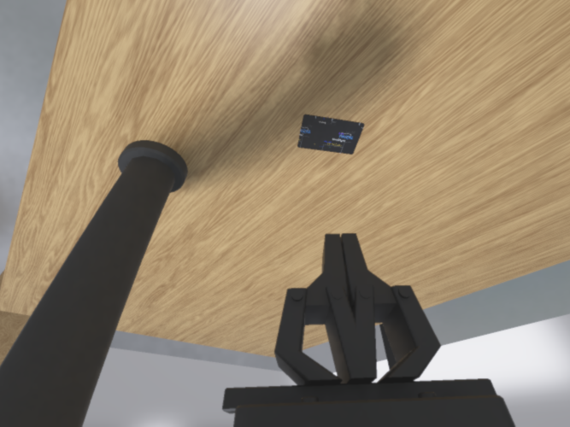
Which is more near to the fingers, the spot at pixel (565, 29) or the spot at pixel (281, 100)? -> Closest is the spot at pixel (281, 100).
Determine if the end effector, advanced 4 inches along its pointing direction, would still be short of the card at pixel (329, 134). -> Yes.
